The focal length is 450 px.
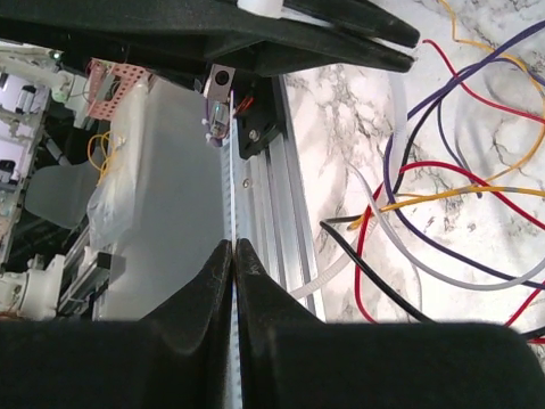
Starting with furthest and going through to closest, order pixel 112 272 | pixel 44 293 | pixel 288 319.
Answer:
1. pixel 44 293
2. pixel 112 272
3. pixel 288 319

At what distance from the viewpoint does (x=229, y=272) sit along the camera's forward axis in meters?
0.111

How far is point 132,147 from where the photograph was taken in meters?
0.806

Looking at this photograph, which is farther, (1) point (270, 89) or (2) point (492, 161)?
(1) point (270, 89)

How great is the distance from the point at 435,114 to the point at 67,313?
0.888 metres

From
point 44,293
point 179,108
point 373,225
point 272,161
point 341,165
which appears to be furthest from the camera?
point 44,293

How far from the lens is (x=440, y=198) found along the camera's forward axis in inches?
10.89

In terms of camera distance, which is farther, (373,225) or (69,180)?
(69,180)

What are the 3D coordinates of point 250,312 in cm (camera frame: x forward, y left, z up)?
(8.4, 0.4, -2.0)

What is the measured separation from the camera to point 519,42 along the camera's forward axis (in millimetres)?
262

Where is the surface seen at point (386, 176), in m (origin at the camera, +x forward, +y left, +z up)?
(0.316, -0.079, 0.020)

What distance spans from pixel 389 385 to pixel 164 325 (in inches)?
2.09

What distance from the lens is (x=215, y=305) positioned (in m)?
0.088

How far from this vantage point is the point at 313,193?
0.378 meters

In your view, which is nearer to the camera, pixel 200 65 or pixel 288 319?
pixel 288 319

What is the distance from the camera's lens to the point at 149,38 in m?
0.150

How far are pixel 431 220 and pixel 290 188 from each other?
153 millimetres

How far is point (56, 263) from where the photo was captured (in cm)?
101.3

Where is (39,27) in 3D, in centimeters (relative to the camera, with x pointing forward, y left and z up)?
(13.5, 7.4, 5.6)

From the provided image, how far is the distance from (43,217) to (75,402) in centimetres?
232.4

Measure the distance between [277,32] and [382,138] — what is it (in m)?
0.234

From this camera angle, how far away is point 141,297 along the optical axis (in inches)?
25.21

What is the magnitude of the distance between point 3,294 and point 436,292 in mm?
972
